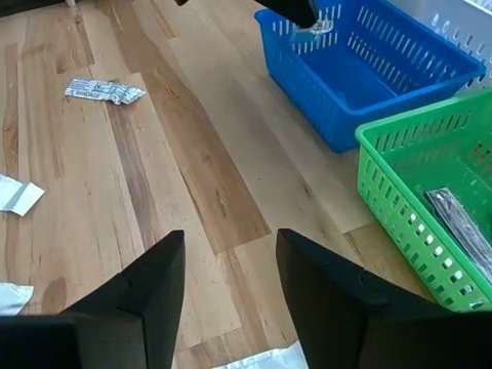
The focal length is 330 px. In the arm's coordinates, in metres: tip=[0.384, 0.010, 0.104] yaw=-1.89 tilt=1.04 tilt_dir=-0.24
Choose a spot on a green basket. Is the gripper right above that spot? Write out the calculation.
Green basket: pixel (449, 145)
Going straight down, the gripper lands at: (248, 334)
Error right in the image: about 0.156 m
Error up in the image: about 0.120 m
Image right, in the arm's axes = (cos(yaw), sin(yaw)) = (cos(-1.89), sin(-1.89)) = (-0.314, -0.949)
Image up, in the arm's axes = (-sin(yaw), cos(yaw)) = (0.949, -0.314)
Move = error right * image right + error up * image up = 0.156 * (-0.314, -0.949) + 0.120 * (0.949, -0.314) = (0.065, -0.186) m
New position = tip + move = (0.384, 0.010) + (0.065, -0.186) = (0.449, -0.176) m
Length of the move = sqrt(0.065^2 + (-0.186)^2) = 0.197 m
Lined up (within 0.02 m)? 0.197 >= 0.02, so no
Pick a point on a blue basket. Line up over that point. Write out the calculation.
Blue basket: pixel (380, 68)
Going straight down, the gripper lands at: (248, 334)
Error right in the image: about 0.143 m
Error up in the image: about 0.227 m
Image right, in the arm's axes = (cos(yaw), sin(yaw)) = (cos(-1.89), sin(-1.89)) = (-0.314, -0.949)
Image up, in the arm's axes = (-sin(yaw), cos(yaw)) = (0.949, -0.314)
Move = error right * image right + error up * image up = 0.143 * (-0.314, -0.949) + 0.227 * (0.949, -0.314) = (0.171, -0.207) m
New position = tip + move = (0.384, 0.010) + (0.171, -0.207) = (0.555, -0.197) m
Length of the move = sqrt(0.171^2 + (-0.207)^2) = 0.268 m
Lined up before the move (within 0.02 m)? 0.268 >= 0.02, so no
